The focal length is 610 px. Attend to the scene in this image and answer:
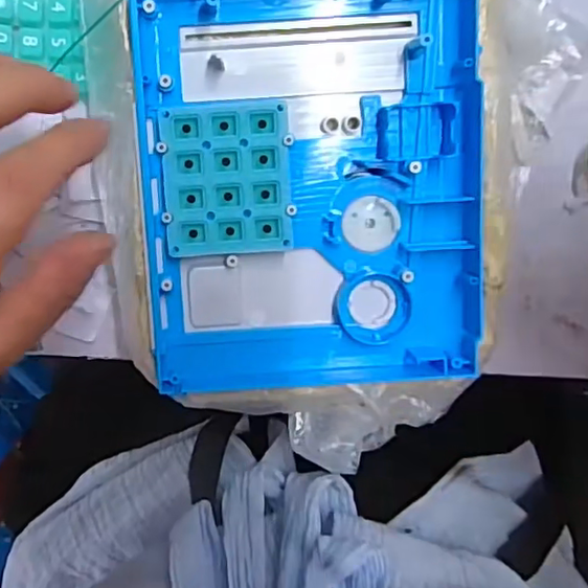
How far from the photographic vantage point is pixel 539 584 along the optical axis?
15.06 inches

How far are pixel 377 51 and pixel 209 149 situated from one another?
0.079 metres

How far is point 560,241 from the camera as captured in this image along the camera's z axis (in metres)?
0.308

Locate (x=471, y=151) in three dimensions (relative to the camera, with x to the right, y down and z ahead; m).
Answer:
(0.067, -0.057, 0.244)

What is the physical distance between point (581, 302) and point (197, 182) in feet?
0.650

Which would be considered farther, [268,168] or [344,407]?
[344,407]

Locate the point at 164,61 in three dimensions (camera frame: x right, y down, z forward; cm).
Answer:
(-5.2, -9.3, 22.7)

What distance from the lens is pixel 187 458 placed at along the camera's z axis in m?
0.345

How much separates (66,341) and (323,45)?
0.586ft

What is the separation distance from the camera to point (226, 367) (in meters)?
0.268

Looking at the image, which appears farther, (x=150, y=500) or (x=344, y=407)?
(x=150, y=500)

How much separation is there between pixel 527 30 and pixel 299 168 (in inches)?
4.63

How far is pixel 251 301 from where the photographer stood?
26.3 centimetres

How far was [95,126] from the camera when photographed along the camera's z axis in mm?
197

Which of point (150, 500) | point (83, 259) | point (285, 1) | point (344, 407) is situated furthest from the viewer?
point (150, 500)

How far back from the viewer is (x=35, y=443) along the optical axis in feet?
2.229

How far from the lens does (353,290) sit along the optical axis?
265 millimetres

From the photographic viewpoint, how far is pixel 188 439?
1.165 ft

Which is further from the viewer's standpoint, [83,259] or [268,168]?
[268,168]

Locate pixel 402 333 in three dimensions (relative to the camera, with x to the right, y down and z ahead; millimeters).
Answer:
(43, 15, 269)

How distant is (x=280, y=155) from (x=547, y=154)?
0.434 feet

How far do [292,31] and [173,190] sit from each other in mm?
81

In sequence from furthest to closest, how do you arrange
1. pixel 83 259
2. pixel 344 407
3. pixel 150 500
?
pixel 150 500
pixel 344 407
pixel 83 259
